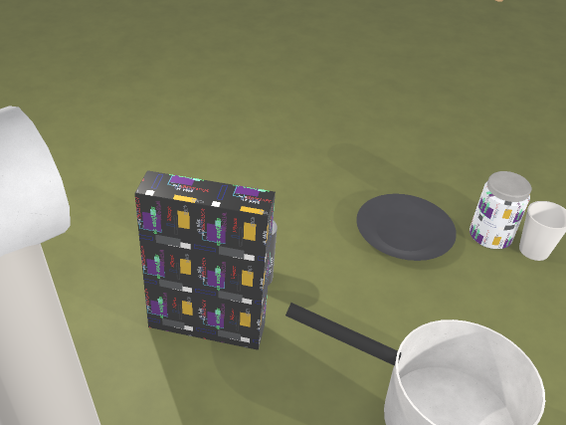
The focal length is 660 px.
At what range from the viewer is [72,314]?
1.103 meters

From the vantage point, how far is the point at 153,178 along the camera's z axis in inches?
36.44

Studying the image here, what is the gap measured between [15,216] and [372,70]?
149.2 cm

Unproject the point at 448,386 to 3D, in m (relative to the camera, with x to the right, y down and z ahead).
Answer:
(0.256, 0.271, 1.052)

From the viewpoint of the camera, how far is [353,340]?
956 millimetres

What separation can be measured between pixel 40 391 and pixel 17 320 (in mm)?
68

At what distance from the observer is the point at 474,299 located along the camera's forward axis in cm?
120.0

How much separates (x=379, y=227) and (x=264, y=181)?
265 mm

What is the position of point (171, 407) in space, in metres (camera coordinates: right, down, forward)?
(-0.168, 0.294, 0.987)

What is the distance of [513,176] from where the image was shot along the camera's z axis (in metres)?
1.254

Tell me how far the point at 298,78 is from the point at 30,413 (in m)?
1.369

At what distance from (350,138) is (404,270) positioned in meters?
0.420

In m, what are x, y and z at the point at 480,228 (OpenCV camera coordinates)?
(0.375, 0.030, 1.282)

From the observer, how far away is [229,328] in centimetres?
105.6

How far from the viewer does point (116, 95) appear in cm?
162.8

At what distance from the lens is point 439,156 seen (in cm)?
151.7

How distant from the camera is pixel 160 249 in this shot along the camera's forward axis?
3.163 ft
